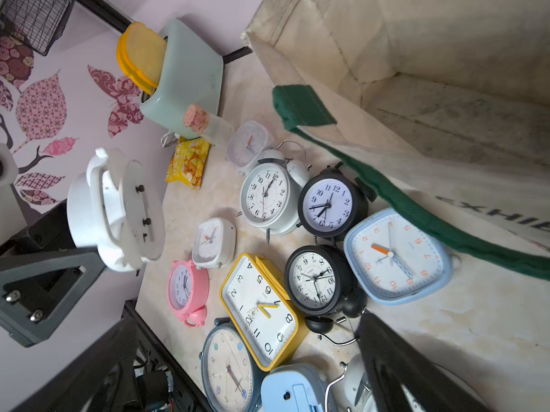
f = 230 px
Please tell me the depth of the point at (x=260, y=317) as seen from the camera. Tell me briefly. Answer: Around 36.9 cm.
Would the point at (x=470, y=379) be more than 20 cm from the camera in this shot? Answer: Yes
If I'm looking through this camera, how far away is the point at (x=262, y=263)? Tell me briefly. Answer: Roughly 37.4 cm from the viewpoint.
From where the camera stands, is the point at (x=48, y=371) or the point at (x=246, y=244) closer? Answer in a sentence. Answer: The point at (x=246, y=244) is in front.
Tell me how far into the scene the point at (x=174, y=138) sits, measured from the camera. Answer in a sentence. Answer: It's roughly 71.4 cm from the lens.
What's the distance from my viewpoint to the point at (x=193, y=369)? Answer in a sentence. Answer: I'd say 46.9 cm.
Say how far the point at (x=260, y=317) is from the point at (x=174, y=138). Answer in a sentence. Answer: It's about 59.2 cm.
